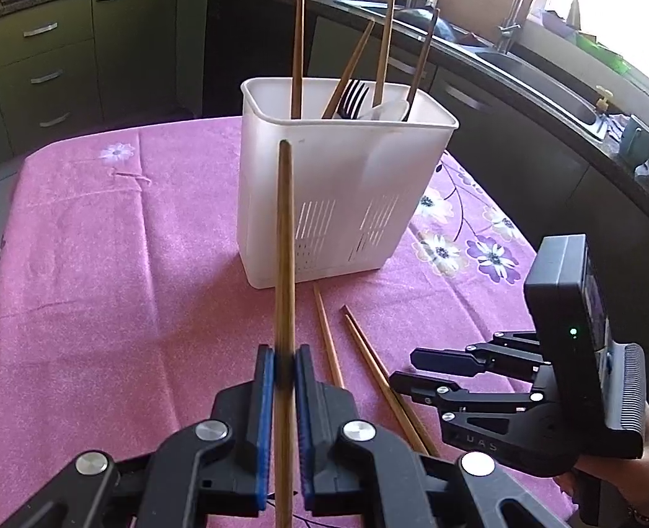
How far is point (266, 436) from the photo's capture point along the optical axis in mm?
80

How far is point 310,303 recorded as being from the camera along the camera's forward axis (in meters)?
0.315

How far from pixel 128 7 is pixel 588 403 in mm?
1820

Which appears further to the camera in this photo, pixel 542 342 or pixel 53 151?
pixel 53 151

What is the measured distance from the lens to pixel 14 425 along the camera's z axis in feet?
0.601

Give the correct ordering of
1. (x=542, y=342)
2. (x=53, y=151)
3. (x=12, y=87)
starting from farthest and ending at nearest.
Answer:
(x=12, y=87) > (x=53, y=151) > (x=542, y=342)

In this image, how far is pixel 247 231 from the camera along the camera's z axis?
0.891ft

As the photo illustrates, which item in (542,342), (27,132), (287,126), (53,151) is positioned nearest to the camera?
(542,342)

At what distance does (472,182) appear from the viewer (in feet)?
1.672

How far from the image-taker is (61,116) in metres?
1.312

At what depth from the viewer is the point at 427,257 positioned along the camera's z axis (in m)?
0.383

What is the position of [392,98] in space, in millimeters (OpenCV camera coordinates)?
(55, -127, 272)

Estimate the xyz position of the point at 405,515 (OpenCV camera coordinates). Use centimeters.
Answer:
(1.6, 4.5, 5.7)

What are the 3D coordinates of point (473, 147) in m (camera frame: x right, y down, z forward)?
(0.349, -0.263, 0.805)

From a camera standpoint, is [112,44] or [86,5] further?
[112,44]

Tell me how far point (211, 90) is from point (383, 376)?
1.546m

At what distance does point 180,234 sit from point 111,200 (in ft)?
0.303

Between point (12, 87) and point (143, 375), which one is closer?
point (143, 375)

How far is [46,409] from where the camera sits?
200 mm

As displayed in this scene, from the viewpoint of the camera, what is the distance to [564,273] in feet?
0.507

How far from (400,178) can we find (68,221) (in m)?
0.309

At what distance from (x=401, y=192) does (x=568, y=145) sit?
599mm

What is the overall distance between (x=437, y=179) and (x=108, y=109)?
1.645 meters
